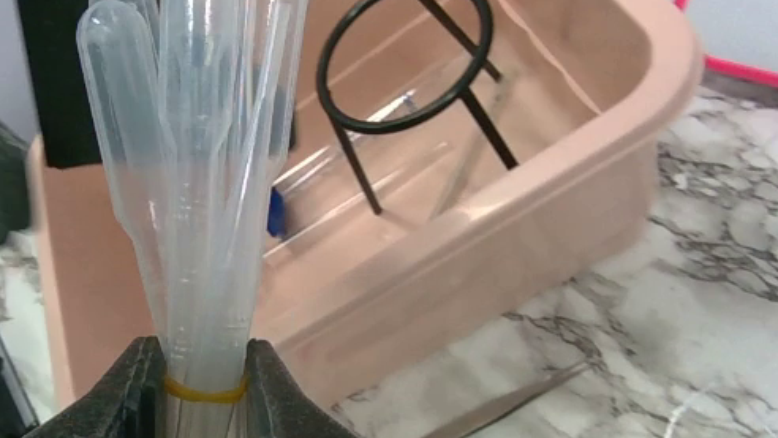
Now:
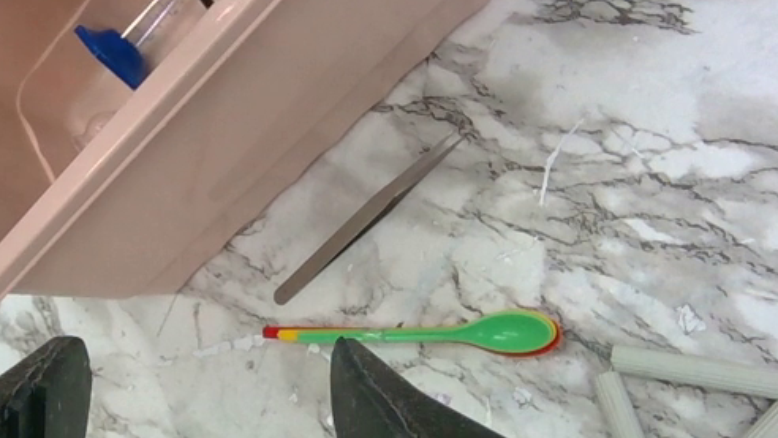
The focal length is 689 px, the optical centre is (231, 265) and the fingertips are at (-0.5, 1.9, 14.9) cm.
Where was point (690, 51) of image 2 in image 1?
out of view
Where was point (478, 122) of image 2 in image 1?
[607, 355]
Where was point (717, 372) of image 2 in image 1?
out of view
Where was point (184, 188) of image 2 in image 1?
[302, 345]
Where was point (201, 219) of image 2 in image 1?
[314, 375]
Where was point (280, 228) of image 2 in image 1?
[390, 403]
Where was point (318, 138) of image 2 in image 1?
[447, 333]
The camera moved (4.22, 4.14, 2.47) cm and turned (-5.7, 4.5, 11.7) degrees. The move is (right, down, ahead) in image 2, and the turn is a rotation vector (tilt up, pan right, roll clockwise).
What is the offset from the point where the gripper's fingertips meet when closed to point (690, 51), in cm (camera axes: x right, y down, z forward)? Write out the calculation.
In image 1: out of view, so can't triangulate
Depth by eye ~ 27.3 cm
Right of the camera ~ 18.5 cm
Down from the camera ~ -8.6 cm
From the fingertips = (right, down, depth) - fingertips = (18.5, -8.6, 27.3) - (-0.5, 1.9, 14.9) = (19.0, -10.5, 12.4) cm
Between the fingers? no
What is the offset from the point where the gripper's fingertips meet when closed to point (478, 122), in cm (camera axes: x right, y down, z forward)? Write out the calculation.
In image 1: (607, 355)
Lens distortion: small
Corrected for the turn = (607, 355) rotated by (5.7, -4.5, -11.7) degrees = (542, 215)
Parallax in y = 215 - 122 = 93 px
Pixels from centre = 215 - 265 = -50 px
Depth = (focal length * move down - pixels from centre * move ahead) / parallax = (689 * 4.14 - (-50) * 2.47) / 93 = (2852.46 - (-123.5)) / 93 = 2975.96 / 93 = 32.0 cm
Right of the camera = (x - centre x) * depth / focal length = (478 - 231) * 32.0 / 689 = 11.5 cm
Down from the camera = (y - centre y) * depth / focal length = (122 - 265) * 32.0 / 689 = -6.6 cm
From the fingertips = (right, down, depth) - fingertips = (11.5, -6.6, 32.0) - (-0.5, 1.9, 14.9) = (12.0, -8.5, 17.1) cm
Between the fingers? no
